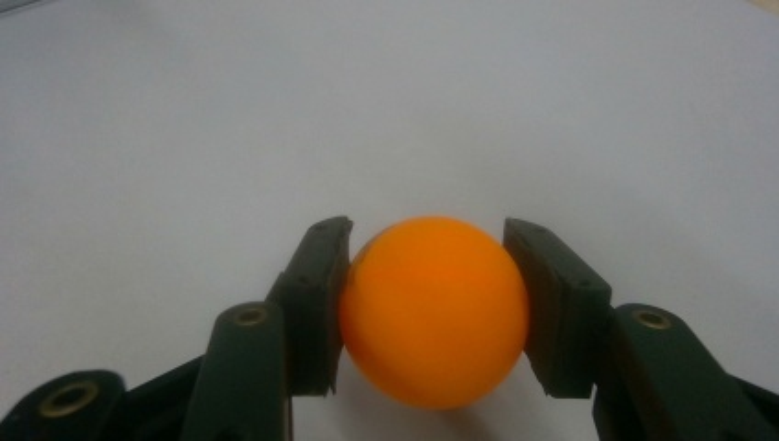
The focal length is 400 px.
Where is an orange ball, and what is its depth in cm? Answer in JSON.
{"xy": [434, 318], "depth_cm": 6.6}
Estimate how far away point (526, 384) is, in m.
0.120
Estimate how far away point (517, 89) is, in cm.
18.6
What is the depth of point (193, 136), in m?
0.167
